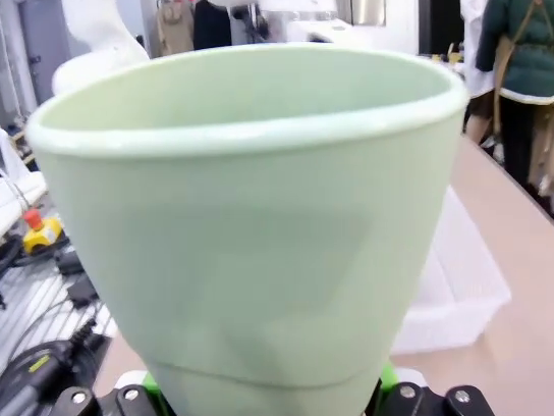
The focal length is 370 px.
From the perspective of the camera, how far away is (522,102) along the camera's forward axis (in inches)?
55.09

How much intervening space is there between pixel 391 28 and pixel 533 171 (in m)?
2.379

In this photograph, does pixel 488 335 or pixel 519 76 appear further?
pixel 519 76

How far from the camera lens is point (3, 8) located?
103.02 inches

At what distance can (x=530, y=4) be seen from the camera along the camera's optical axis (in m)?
1.188

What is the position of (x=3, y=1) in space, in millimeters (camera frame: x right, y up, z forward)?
(-2744, 2167, 2574)

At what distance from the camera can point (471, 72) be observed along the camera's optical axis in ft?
6.128

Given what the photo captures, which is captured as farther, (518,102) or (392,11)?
(392,11)

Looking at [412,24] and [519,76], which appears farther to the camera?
[412,24]

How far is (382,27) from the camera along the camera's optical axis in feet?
11.498

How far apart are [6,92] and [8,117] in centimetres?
24.0

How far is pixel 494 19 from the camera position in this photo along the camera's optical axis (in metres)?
1.340

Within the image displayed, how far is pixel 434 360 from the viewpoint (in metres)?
0.298

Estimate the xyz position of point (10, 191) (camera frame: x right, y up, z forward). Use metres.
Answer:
(-0.808, 0.065, 0.920)

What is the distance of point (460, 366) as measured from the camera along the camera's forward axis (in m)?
0.287

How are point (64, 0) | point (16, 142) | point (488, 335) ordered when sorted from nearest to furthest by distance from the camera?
point (488, 335) → point (64, 0) → point (16, 142)

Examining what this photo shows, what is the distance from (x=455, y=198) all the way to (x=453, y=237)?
0.141ft

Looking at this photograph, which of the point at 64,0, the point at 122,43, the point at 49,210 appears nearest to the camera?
the point at 64,0

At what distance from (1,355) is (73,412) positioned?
0.625 meters

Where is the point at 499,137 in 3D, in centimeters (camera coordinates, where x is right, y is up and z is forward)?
(114.0, 37.9, 164.0)

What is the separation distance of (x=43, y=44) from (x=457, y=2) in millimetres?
4721

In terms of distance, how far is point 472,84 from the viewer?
1.890 metres

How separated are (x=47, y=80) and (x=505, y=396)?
4899mm
